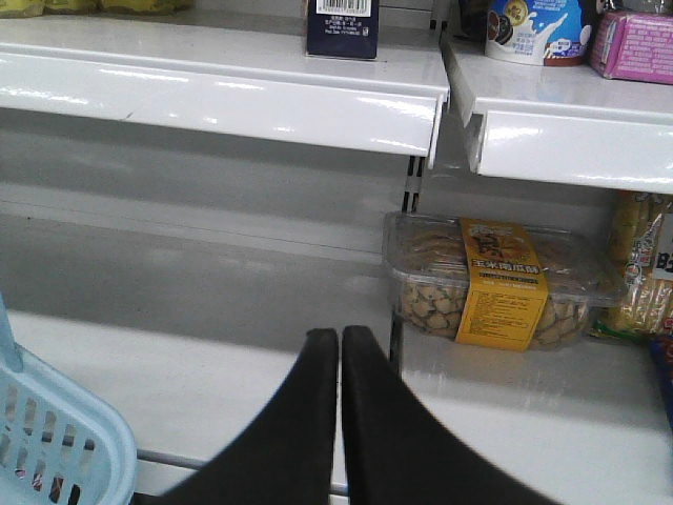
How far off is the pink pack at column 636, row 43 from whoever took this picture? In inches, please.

11.8 in

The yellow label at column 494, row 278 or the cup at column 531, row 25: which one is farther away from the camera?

The yellow label

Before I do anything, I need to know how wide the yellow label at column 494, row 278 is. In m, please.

0.074 m

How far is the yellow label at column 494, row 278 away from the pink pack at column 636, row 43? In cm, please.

25.4 cm

